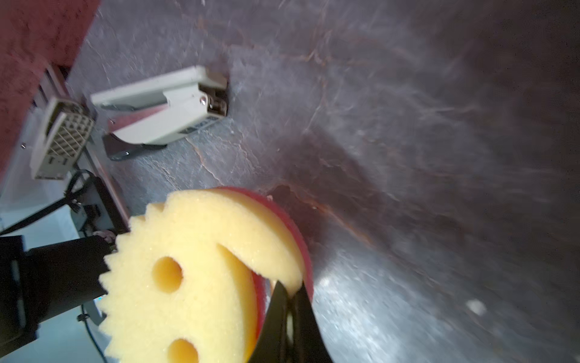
What's the camera depth reading for the surface at <483, 101>? -> 12cm
Can you tell if the surface at <282, 350> is closer to the camera than the surface at <45, 128>? -> yes
Between the surface at <91, 197> and the surface at <385, 130>, which is nearer the lens? -> the surface at <385, 130>
What's the camera's distance to the surface at <271, 148>? -> 17cm
How far is the surface at <45, 128> located from the surface at <385, 130>? -> 39cm
What is the distance between the camera and the surface at <368, 214>? -> 14cm
Not the pixel distance, the real one: how far is the surface at <483, 101> from the surface at <368, 214>? -> 9cm
